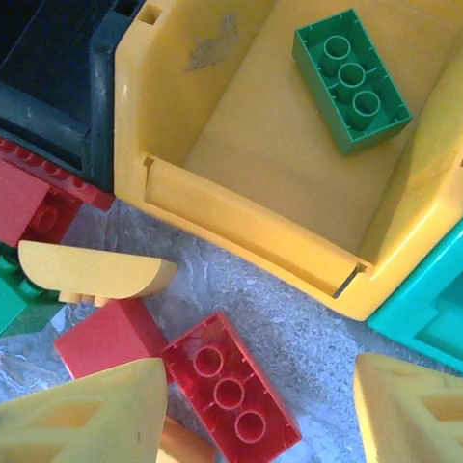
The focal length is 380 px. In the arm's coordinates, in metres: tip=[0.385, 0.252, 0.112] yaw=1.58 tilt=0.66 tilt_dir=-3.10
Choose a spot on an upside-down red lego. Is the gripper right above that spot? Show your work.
Upside-down red lego: pixel (231, 395)
Going straight down, the gripper lands at: (264, 345)
Gap right in the picture ~ -0.015 m
Gap up in the picture ~ -0.020 m
Picture right, in the arm's axes = (cos(yaw), sin(yaw)) = (cos(1.58), sin(1.58)) = (-0.009, 1.000)
Picture up, in the arm's axes = (-sin(yaw), cos(yaw)) = (-1.000, -0.009)
Move = gap right * picture right + gap up * picture up = -0.015 * (-0.009, 1.000) + (-0.020) * (-1.000, -0.009) = (0.020, -0.015) m
New position = tip + move = (0.385, 0.252) + (0.020, -0.015) = (0.405, 0.237) m
Length of the move = sqrt(0.020**2 + (-0.015)**2) = 0.025 m
Lined up (within 0.02 m)? 0.025 >= 0.02, so no
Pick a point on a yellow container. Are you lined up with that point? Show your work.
Yellow container: pixel (235, 212)
Going straight down, the gripper lands at: (264, 345)
Gap right in the picture ~ -0.010 m
Gap up in the picture ~ 0.054 m
Picture right, in the arm's axes = (cos(yaw), sin(yaw)) = (cos(1.58), sin(1.58)) = (-0.009, 1.000)
Picture up, in the arm's axes = (-sin(yaw), cos(yaw)) = (-1.000, -0.009)
Move = gap right * picture right + gap up * picture up = -0.010 * (-0.009, 1.000) + 0.054 * (-1.000, -0.009) = (-0.054, -0.010) m
New position = tip + move = (0.385, 0.252) + (-0.054, -0.010) = (0.331, 0.242) m
Length of the move = sqrt((-0.054)**2 + (-0.010)**2) = 0.055 m
Lined up (within 0.02 m)? 0.055 >= 0.02, so no
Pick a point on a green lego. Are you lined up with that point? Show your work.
Green lego: pixel (351, 77)
Going straight down, the gripper lands at: (264, 345)
Gap right in the picture ~ 0.046 m
Gap up in the picture ~ 0.128 m
Picture right, in the arm's axes = (cos(yaw), sin(yaw)) = (cos(1.58), sin(1.58)) = (-0.009, 1.000)
Picture up, in the arm's axes = (-sin(yaw), cos(yaw)) = (-1.000, -0.009)
Move = gap right * picture right + gap up * picture up = 0.046 * (-0.009, 1.000) + 0.128 * (-1.000, -0.009) = (-0.128, 0.045) m
New position = tip + move = (0.385, 0.252) + (-0.128, 0.045) = (0.257, 0.297) m
Length of the move = sqrt((-0.128)**2 + 0.045**2) = 0.136 m
Lined up (within 0.02 m)? 0.136 >= 0.02, so no
